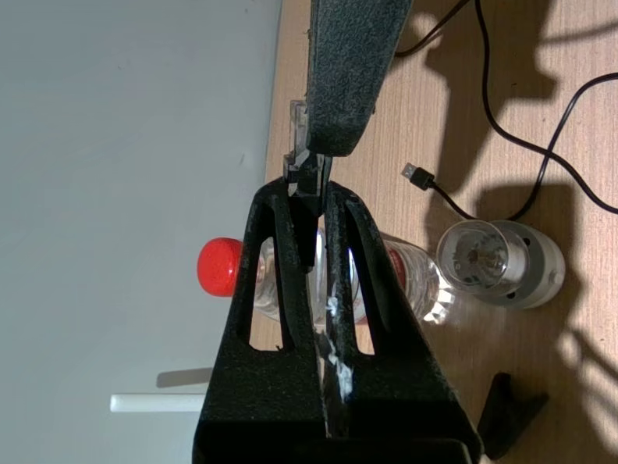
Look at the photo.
### Estimate the true distance between the spot at pixel [534, 119] and the spot at pixel [534, 117]. Tell me briefly.
It's about 0.2 cm.

### Let me know the depth of the spot at pixel [97, 98]. Tell me briefly.
The spot at pixel [97, 98] sits about 43.7 cm away.

### Find the depth of the spot at pixel [534, 117]. Tell me briefly.
Approximately 39.0 cm.

### The spot at pixel [495, 131] is how far from the camera? Tell me briefly.
Roughly 41.0 cm from the viewpoint.

### Now determine: the spot at pixel [534, 119] or the spot at pixel [596, 446], which is farther from the camera? Tell me briefly.
Looks like the spot at pixel [534, 119].

### what is distance between the spot at pixel [495, 131] and the spot at pixel [97, 98]
Tell me briefly.
Close to 33.8 cm.

### Please tell me the depth of the spot at pixel [1, 61] as seen from the camera. Tell me briefly.
The depth is 37.7 cm.

### What distance is the spot at pixel [500, 174] from the camera at? Tell me briefly.
About 40.2 cm from the camera.

